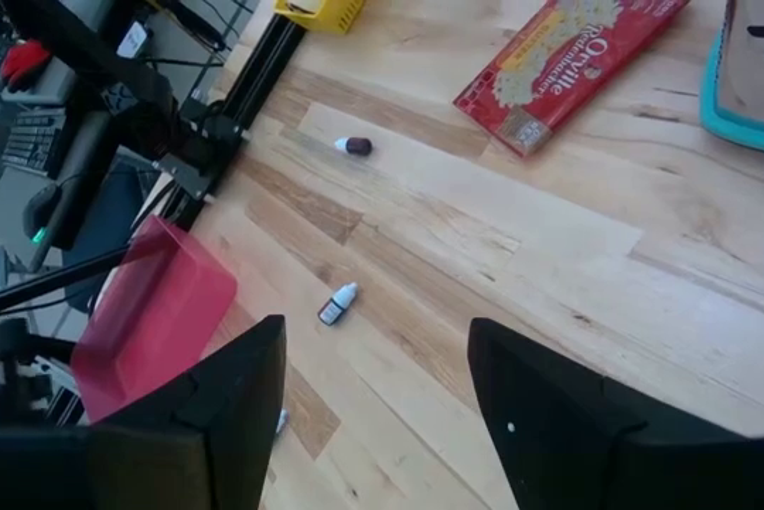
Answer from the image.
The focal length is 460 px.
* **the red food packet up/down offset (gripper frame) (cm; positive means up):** 9
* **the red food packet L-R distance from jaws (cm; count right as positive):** 19
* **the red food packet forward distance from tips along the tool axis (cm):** 32
